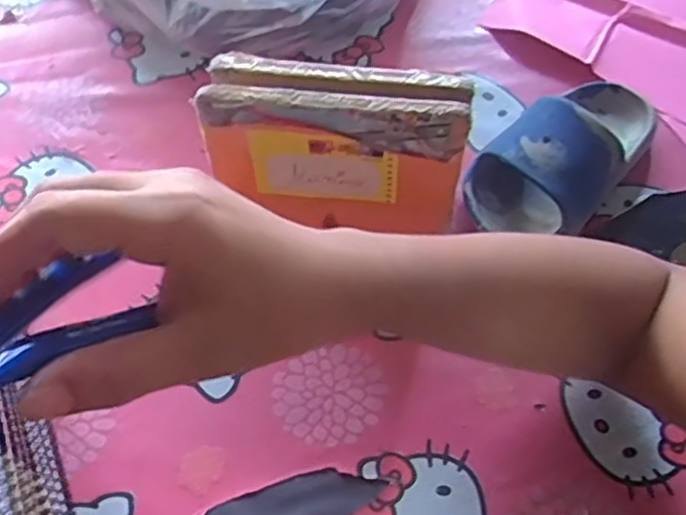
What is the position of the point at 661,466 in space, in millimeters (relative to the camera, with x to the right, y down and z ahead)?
(181, 119, 406)

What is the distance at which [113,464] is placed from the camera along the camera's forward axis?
1.328 ft

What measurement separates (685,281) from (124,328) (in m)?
0.27

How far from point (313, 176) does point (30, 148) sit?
22.9 cm

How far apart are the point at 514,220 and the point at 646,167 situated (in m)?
0.12

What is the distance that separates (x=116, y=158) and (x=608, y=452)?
387mm

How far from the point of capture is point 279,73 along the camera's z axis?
42.3 cm

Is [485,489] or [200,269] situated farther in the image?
[485,489]

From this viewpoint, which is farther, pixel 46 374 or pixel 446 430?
pixel 446 430

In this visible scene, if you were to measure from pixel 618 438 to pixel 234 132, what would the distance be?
288mm

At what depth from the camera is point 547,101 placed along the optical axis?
0.48m

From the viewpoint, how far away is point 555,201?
46.6 cm

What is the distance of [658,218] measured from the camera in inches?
19.82

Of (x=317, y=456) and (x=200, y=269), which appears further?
(x=317, y=456)

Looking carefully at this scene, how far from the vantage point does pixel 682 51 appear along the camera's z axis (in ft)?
1.92

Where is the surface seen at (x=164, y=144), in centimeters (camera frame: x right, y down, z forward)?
(-13.2, -8.4, 53.1)

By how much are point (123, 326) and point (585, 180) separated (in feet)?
1.12

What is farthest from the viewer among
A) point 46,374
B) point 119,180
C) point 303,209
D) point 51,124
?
point 51,124

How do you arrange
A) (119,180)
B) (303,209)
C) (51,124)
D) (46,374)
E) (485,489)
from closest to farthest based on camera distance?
(46,374) < (119,180) < (485,489) < (303,209) < (51,124)

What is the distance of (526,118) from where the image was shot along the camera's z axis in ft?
1.59

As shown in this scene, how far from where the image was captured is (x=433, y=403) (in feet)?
1.40

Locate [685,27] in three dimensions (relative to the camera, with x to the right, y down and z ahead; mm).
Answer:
(284, -191, 594)

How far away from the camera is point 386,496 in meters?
0.40
